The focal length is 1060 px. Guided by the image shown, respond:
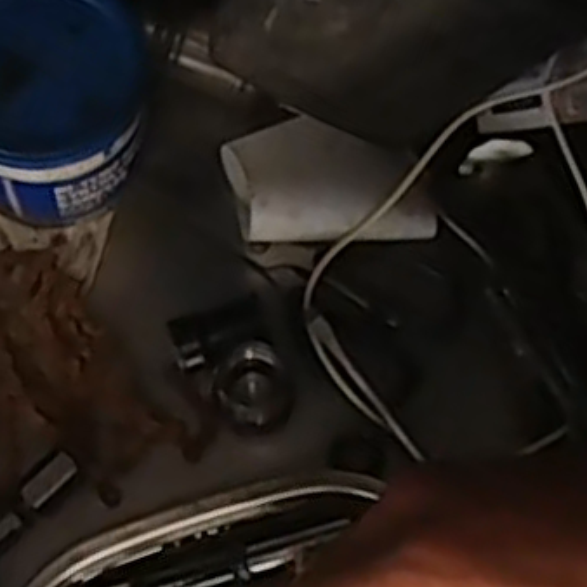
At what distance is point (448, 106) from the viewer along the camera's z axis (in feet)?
1.77

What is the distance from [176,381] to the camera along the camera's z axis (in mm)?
548

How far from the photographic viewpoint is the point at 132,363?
1.789ft

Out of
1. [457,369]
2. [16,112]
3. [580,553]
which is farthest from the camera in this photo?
[457,369]

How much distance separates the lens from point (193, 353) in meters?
0.53

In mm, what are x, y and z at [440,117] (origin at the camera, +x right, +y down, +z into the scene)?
(77, -92, 549)

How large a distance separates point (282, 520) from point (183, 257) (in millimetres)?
151

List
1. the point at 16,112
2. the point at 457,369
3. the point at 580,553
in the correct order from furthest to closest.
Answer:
1. the point at 457,369
2. the point at 16,112
3. the point at 580,553

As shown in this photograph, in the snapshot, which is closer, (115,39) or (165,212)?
(115,39)

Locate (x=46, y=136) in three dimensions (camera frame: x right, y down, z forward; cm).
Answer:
(-11.6, -7.3, 48.6)

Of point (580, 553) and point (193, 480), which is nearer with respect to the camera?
point (580, 553)

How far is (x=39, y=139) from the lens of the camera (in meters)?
0.49

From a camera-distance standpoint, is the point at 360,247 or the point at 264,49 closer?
the point at 264,49

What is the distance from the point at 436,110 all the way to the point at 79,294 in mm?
210

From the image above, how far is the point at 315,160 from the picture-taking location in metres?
0.56

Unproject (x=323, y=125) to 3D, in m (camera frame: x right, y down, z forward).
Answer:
(0.016, -0.090, 0.565)

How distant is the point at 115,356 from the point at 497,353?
0.19 m

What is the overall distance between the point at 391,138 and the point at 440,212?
0.05 m

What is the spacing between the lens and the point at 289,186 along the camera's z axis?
1.751 ft

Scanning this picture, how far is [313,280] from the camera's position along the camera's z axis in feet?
1.82

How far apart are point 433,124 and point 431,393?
0.14 metres

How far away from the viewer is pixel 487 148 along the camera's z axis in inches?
22.29

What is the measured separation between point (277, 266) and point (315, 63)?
0.368ft
